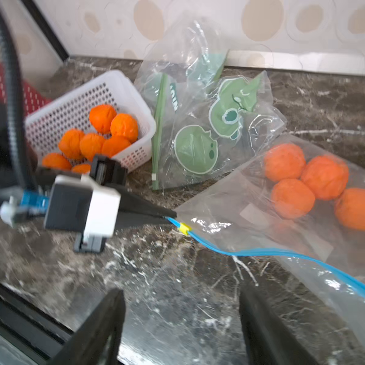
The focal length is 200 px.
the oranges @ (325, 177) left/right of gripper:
right
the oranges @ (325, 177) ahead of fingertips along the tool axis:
10.1 inches
